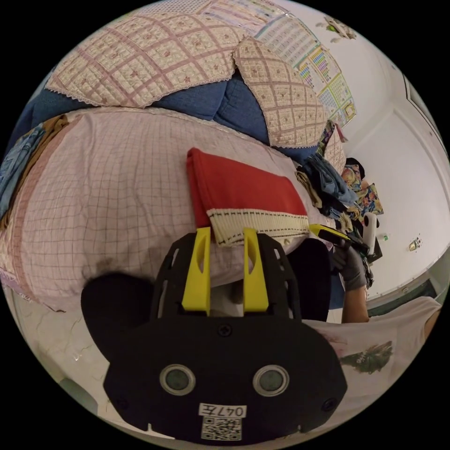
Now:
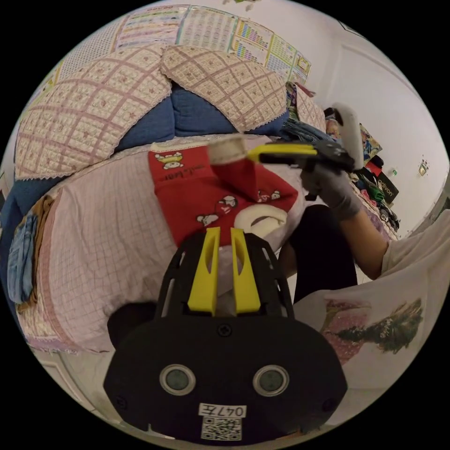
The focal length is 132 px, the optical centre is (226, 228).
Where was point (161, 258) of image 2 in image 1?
[176, 233]
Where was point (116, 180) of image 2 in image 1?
[145, 132]
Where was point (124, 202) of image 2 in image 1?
[148, 157]
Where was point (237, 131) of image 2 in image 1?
[268, 143]
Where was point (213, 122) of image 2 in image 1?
[254, 124]
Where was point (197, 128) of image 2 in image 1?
[236, 123]
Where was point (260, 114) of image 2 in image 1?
[295, 137]
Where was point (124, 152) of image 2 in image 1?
[161, 110]
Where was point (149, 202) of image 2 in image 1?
[176, 170]
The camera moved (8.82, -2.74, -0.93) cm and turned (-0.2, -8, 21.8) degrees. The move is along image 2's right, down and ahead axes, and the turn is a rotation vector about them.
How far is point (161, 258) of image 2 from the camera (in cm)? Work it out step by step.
Same point in image 1: (176, 233)
Lens distortion: too large to triangulate
Depth by eye ≈ 26.2 cm
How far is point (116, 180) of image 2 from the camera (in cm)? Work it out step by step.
Same point in image 1: (145, 132)
Lens distortion: too large to triangulate
Depth by eye ≈ 36.1 cm
